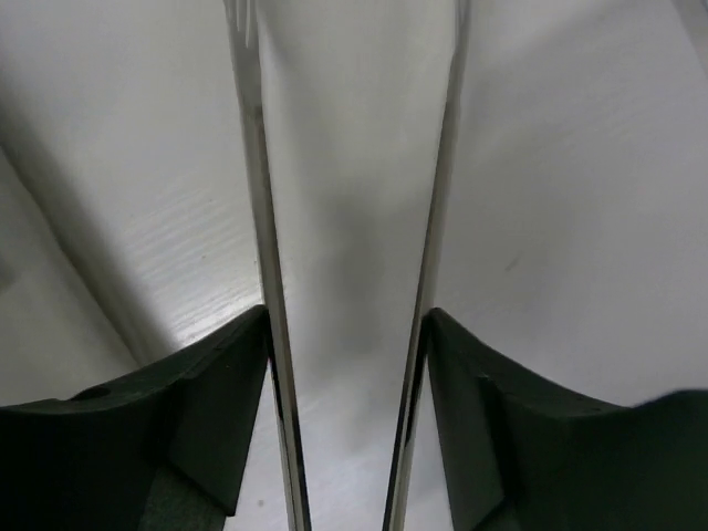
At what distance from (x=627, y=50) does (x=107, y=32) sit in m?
0.22

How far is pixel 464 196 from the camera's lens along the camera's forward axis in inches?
7.41

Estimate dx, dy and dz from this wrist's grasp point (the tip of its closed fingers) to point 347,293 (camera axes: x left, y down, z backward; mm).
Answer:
(1, -5, -42)

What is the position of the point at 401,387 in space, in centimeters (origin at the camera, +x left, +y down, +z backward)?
(-1.7, 5.6, -19.4)

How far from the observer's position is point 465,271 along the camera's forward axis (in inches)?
7.49

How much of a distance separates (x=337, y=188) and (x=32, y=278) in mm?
134

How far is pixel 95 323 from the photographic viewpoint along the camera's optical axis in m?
0.18

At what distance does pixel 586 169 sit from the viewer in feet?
0.62

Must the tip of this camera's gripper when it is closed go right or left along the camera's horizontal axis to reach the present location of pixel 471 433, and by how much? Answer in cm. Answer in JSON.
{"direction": "right", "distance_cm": 2.7}

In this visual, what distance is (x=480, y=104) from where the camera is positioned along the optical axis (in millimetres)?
186

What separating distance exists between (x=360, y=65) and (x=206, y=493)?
16.5 centimetres

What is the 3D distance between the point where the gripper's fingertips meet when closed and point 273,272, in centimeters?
5.5

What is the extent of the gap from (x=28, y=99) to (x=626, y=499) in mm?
242

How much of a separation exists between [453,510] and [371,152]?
5.38 inches

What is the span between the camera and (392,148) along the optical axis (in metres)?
0.19

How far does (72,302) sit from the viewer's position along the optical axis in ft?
0.59

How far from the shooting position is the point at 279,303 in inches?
7.52

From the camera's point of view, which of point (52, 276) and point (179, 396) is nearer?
point (179, 396)

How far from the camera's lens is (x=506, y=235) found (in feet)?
0.62

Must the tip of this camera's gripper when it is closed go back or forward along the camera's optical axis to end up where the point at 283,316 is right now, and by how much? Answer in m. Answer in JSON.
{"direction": "forward", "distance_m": 0.042}

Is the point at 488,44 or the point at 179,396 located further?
the point at 488,44

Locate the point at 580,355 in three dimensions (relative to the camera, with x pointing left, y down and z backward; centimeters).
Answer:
(-9.7, 4.2, -19.3)

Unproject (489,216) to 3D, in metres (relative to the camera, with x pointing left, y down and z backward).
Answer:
(-0.055, -0.020, -0.189)

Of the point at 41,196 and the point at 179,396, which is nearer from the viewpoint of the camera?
the point at 179,396

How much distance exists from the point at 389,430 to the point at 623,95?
0.587 ft
